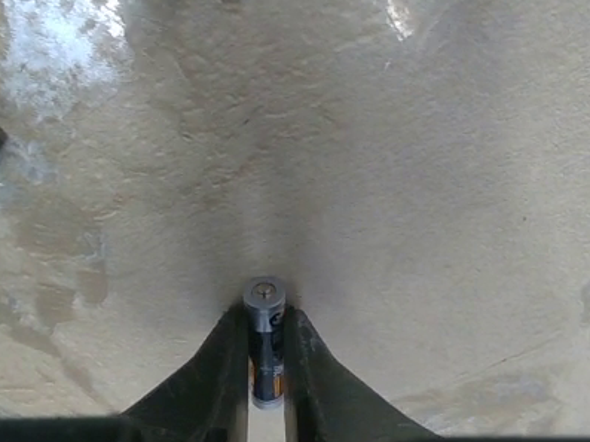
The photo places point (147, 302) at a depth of 14.2 centimeters.
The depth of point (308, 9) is 10.1 centimeters.
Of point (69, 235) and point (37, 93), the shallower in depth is point (37, 93).
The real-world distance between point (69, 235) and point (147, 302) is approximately 2.6 centimeters.
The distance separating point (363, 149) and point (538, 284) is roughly 6.5 centimeters.
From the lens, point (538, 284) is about 15.1 centimeters away.
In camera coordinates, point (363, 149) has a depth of 12.0 centimeters.
